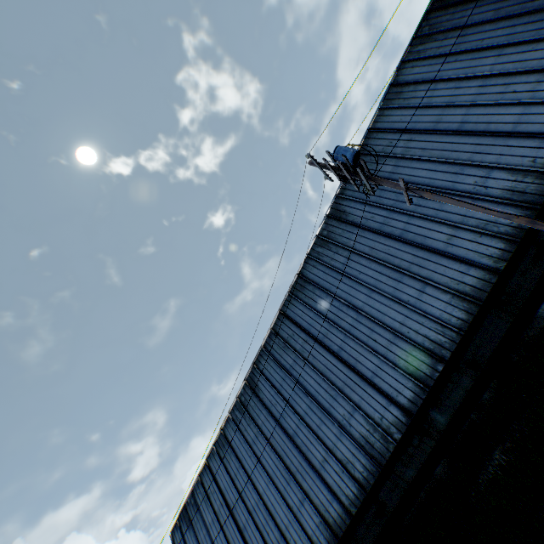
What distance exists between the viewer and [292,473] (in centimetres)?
1556

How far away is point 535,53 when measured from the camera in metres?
12.0

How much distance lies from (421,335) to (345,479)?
8.15m

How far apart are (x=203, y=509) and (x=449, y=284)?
2244cm

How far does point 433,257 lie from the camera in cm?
1302

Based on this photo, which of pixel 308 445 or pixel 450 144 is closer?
pixel 450 144

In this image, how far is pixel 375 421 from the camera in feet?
43.3

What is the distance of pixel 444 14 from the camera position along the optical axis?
1533 centimetres

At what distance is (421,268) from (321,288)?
18.5 feet

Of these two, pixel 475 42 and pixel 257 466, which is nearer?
pixel 475 42

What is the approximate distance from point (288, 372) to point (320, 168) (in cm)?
1243

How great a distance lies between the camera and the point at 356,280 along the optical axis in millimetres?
15469

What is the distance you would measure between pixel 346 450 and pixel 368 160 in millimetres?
16297

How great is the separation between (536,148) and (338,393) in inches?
562

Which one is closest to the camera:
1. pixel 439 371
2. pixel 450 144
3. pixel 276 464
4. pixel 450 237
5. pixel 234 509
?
pixel 439 371

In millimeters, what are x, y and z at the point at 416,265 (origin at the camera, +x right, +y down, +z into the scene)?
(7164, -315, 13445)

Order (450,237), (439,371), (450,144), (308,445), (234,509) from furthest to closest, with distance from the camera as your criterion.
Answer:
(234,509)
(308,445)
(450,144)
(450,237)
(439,371)

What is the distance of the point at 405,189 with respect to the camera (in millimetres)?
8484

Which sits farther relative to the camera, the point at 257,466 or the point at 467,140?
the point at 257,466

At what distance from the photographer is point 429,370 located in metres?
12.1

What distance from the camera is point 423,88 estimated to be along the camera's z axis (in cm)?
1523

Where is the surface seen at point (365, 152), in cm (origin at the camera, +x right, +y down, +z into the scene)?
(579, -736, 1677)

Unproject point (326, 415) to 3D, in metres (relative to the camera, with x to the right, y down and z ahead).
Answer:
(2.99, 7.80, 14.81)
